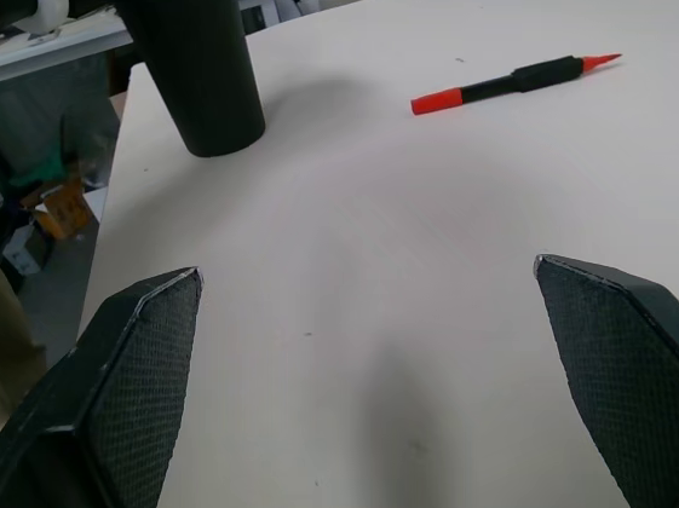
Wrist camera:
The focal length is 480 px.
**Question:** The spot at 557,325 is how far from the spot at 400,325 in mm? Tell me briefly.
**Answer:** About 88mm apart.

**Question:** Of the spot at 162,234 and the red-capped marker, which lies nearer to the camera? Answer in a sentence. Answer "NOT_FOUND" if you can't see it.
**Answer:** That would be the spot at 162,234.

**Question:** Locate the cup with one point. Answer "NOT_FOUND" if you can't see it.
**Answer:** 193,55

